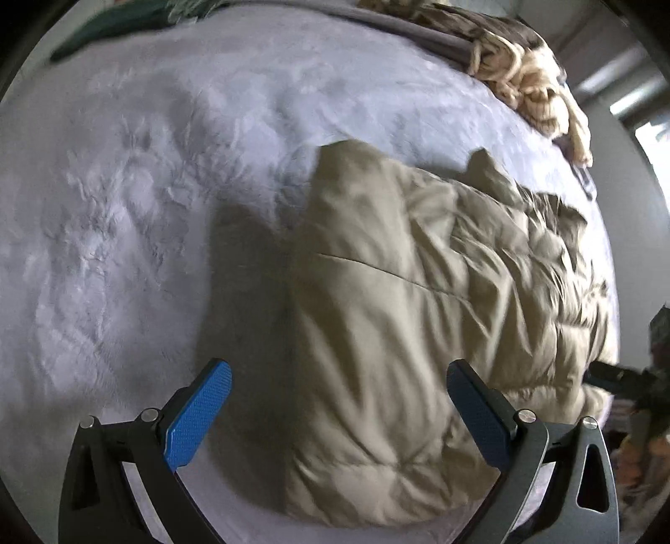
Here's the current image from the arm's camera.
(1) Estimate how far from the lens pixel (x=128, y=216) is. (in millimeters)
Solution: 157 mm
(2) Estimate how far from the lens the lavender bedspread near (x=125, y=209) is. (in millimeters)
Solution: 157 mm
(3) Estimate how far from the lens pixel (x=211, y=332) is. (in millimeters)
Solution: 165 mm
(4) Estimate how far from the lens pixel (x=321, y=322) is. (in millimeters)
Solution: 133 mm
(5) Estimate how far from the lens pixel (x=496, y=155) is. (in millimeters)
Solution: 319 mm
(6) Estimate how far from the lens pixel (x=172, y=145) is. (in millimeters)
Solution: 179 mm
